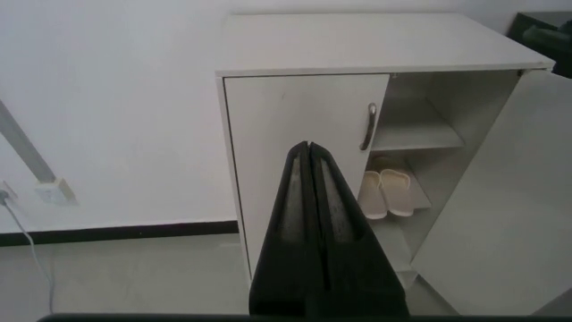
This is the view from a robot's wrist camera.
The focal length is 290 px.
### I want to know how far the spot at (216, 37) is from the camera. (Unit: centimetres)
63.1 cm

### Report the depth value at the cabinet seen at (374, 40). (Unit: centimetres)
47.7 cm

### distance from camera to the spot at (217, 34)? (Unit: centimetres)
62.8 cm

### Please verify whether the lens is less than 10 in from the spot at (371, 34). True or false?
false

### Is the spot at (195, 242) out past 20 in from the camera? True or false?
true

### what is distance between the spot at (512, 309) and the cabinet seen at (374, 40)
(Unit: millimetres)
636 mm

